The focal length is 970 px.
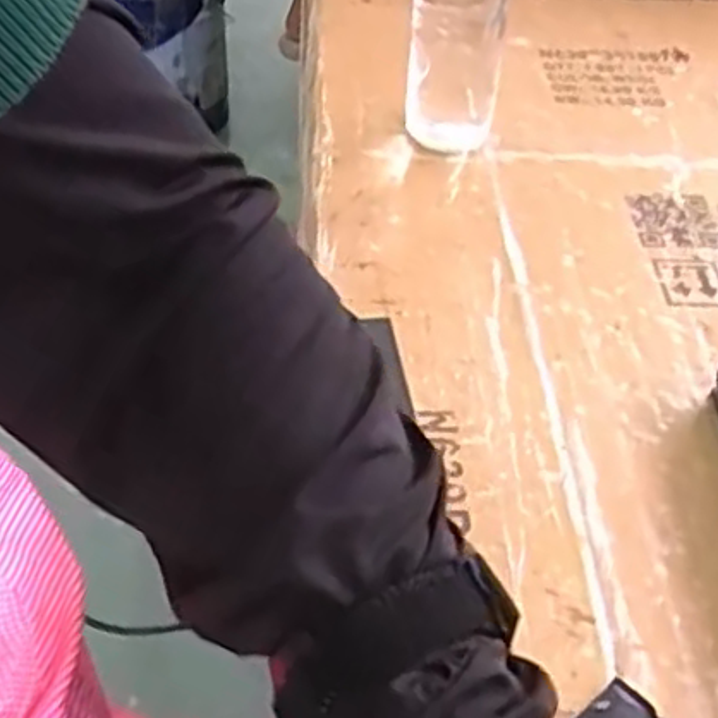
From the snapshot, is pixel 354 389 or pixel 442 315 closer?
pixel 354 389

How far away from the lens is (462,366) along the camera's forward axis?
0.488m

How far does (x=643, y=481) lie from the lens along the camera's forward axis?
437 millimetres

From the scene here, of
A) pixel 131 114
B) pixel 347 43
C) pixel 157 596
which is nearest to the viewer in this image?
pixel 131 114

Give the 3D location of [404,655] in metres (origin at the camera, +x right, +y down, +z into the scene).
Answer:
(0.011, 0.070, 0.240)

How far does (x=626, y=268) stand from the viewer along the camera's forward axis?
533 mm

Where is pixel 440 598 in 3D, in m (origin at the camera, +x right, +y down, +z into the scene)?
(0.021, 0.060, 0.254)

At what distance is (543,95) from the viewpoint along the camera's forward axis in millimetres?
656

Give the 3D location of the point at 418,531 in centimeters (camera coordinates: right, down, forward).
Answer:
(1.5, 4.4, 25.7)

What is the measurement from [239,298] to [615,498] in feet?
0.750

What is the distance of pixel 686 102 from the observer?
647 millimetres

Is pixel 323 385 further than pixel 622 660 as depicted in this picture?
No

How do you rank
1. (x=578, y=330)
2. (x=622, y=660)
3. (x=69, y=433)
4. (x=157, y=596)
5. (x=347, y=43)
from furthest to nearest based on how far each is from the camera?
1. (x=157, y=596)
2. (x=347, y=43)
3. (x=578, y=330)
4. (x=622, y=660)
5. (x=69, y=433)

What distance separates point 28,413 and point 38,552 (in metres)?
0.205

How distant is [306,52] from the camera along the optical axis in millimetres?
713

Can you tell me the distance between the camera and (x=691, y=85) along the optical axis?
2.158 ft

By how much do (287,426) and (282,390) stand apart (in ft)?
0.034

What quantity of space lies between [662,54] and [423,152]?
213mm

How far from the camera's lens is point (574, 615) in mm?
393

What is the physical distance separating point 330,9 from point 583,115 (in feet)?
0.701

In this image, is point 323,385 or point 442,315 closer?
point 323,385

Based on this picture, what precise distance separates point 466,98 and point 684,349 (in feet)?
0.646

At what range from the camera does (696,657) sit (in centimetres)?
38.3
